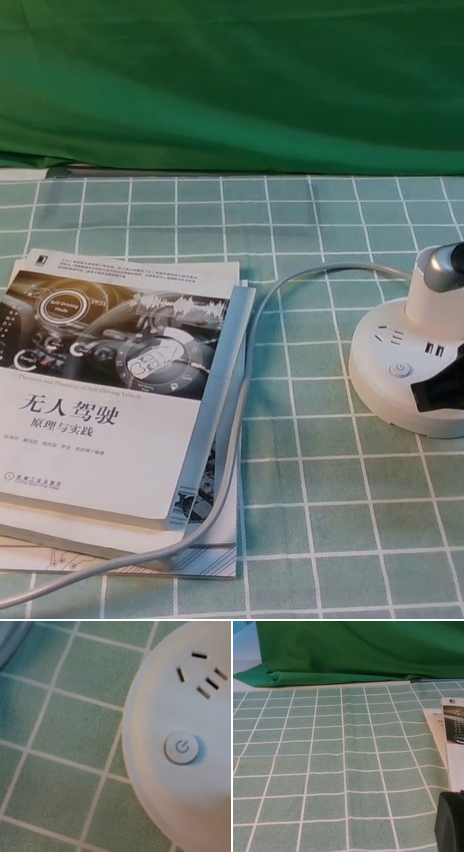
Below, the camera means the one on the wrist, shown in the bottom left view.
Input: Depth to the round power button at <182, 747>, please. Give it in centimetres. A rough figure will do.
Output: ~13 centimetres
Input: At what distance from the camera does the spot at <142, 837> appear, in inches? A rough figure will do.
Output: ~6 inches
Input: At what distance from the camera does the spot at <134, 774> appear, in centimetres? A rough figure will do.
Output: ~14 centimetres
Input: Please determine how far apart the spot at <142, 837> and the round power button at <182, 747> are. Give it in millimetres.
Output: ~55 millimetres
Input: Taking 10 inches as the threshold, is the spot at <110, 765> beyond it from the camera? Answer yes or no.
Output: No
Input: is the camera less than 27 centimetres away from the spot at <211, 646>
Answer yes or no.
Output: Yes
